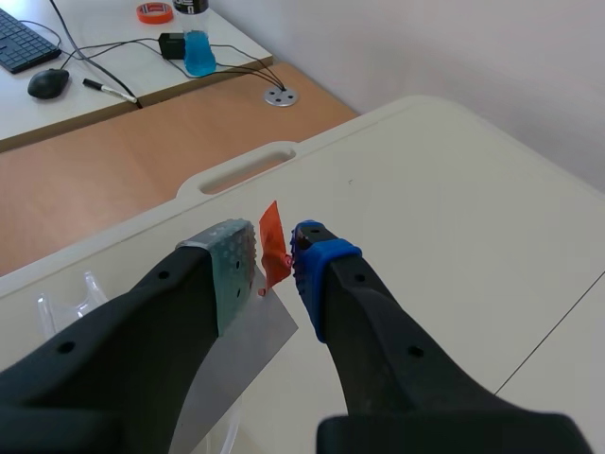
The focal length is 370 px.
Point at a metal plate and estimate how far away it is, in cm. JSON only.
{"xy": [278, 98], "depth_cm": 79.6}
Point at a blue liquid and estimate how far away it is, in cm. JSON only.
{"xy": [200, 61], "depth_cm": 80.7}
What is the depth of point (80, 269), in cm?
27.2
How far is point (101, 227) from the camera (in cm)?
56.2
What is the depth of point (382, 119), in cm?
41.0
